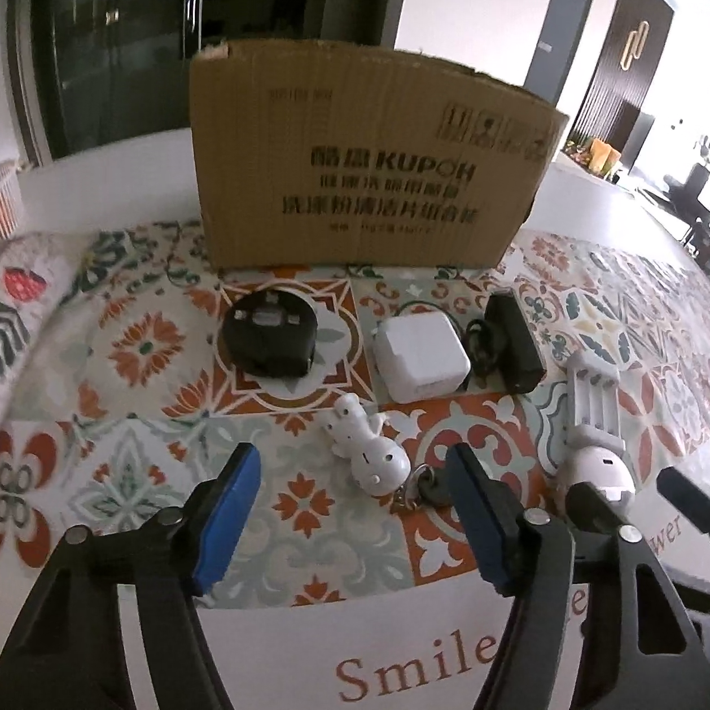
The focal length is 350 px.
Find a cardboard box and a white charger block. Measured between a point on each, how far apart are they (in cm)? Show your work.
Cardboard box: at (338, 153), depth ~ 16.9 cm
White charger block: at (420, 356), depth ~ 17.9 cm
Difference across the image ~ 12.1 cm
Depth difference = 17.9 - 16.9 = 1.0 cm
Straight-line distance = sqrt(difference across the image**2 + depth difference**2) = sqrt(12.1**2 + 1.0**2) = 12.1 cm
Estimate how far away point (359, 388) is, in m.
0.197
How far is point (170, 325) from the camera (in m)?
0.204
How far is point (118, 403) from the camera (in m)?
0.168
